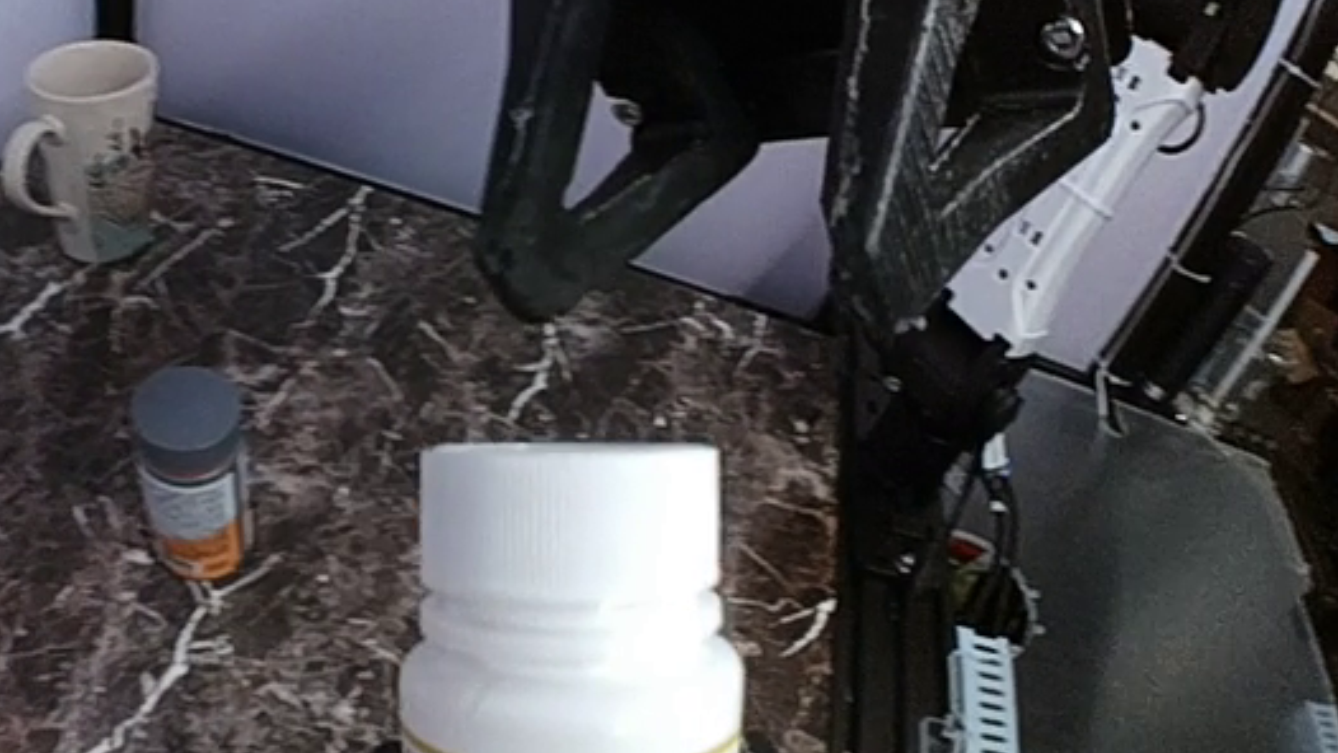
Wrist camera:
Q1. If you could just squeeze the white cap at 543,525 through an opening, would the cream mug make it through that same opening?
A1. No

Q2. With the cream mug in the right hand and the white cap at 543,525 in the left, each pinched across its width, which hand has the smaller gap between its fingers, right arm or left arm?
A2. Left arm

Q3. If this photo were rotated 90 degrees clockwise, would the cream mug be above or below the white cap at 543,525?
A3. Above

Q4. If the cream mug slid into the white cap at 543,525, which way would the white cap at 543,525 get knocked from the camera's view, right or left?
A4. Right

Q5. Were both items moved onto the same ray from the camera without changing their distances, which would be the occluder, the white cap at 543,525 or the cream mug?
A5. The white cap

